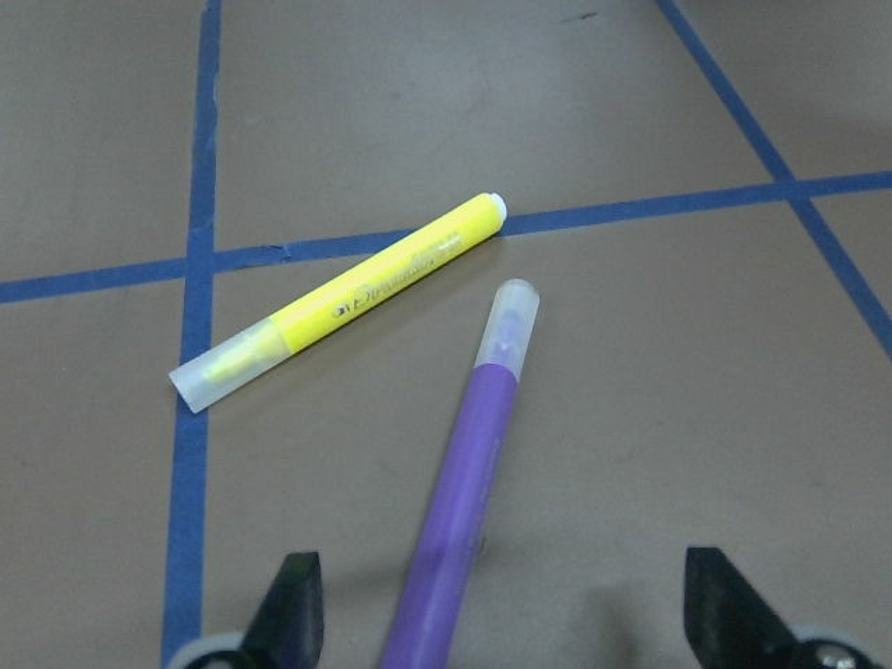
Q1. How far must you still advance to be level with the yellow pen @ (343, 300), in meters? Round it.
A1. 0.06 m

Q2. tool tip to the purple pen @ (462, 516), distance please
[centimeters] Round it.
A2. 2 cm

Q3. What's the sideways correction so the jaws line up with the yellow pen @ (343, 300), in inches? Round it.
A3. Left: 2 in

